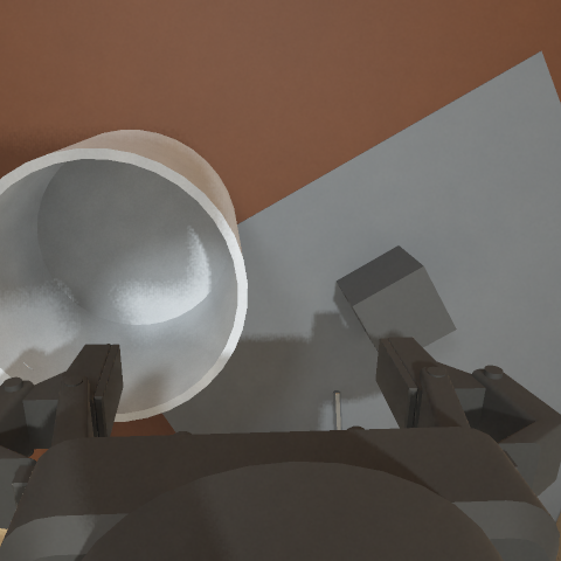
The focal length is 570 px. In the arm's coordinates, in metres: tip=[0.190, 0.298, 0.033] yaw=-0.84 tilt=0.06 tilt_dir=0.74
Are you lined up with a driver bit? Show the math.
Driver bit: at (337, 410)
Where the gripper would land: (238, 274)
Offset right in the image ≈ 0.047 m
Offset up in the image ≈ -0.069 m
Image right, in the arm's axes = (cos(yaw), sin(yaw)) = (cos(-0.84), sin(-0.84)) = (0.667, -0.745)
Image up, in the arm's axes = (-sin(yaw), cos(yaw)) = (0.745, 0.667)
Move = offset right × image right + offset up × image up = 0.047 × (0.667, -0.745) + (-0.069) × (0.745, 0.667) = (-0.020, -0.081) m
Target = tip + move = (0.190, 0.298) + (-0.020, -0.081) = (0.170, 0.217) m
Distance to move = √((-0.020)² + (-0.081)²) = 0.083 m
Lined up (within 0.02 m)? 0.083 ≥ 0.02, so no
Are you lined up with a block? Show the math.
Block: at (396, 299)
Where the gripper would land: (238, 274)
Offset right in the image ≈ 0.062 m
Offset up in the image ≈ -0.002 m
Image right, in the arm's axes = (cos(yaw), sin(yaw)) = (cos(-0.84), sin(-0.84)) = (0.667, -0.745)
Image up, in the arm's axes = (-sin(yaw), cos(yaw)) = (0.745, 0.667)
Move = offset right × image right + offset up × image up = 0.062 × (0.667, -0.745) + (-0.002) × (0.745, 0.667) = (0.040, -0.048) m
Target = tip + move = (0.190, 0.298) + (0.040, -0.048) = (0.230, 0.250) m
Distance to move = √(0.040² + (-0.048)²) = 0.062 m
Lined up (within 0.02 m)? 0.062 ≥ 0.02, so no
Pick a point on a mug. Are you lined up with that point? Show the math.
Mug: at (105, 269)
Where the gripper would land: (238, 274)
Offset right in the image ≈ -0.058 m
Offset up in the image ≈ 0.005 m
Image right, in the arm's axes = (cos(yaw), sin(yaw)) = (cos(-0.84), sin(-0.84)) = (0.667, -0.745)
Image up, in the arm's axes = (-sin(yaw), cos(yaw)) = (0.745, 0.667)
Move = offset right × image right + offset up × image up = -0.058 × (0.667, -0.745) + 0.005 × (0.745, 0.667) = (-0.035, 0.047) m
Target = tip + move = (0.190, 0.298) + (-0.035, 0.047) = (0.155, 0.345) m
Distance to move = √((-0.035)² + 0.047²) = 0.059 m
Lined up (within 0.02 m)? 0.059 ≥ 0.02, so no
